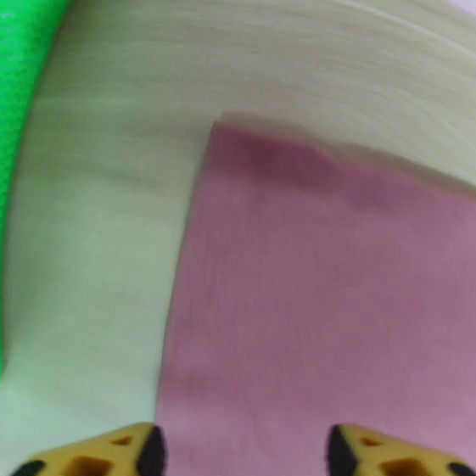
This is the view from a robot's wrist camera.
Does the direction the gripper faces take it within 4 cm of the red cloth located at column 372, row 322? True or false?
False

How far must you still advance to be level with the red cloth located at column 372, row 322? Round it.
8 cm

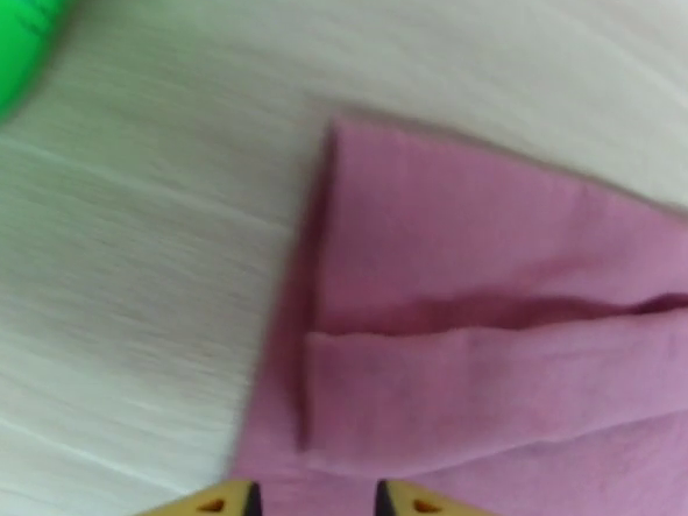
How far must you still advance to be level with the folded hem located at column 494, row 360? Round it.
6 cm

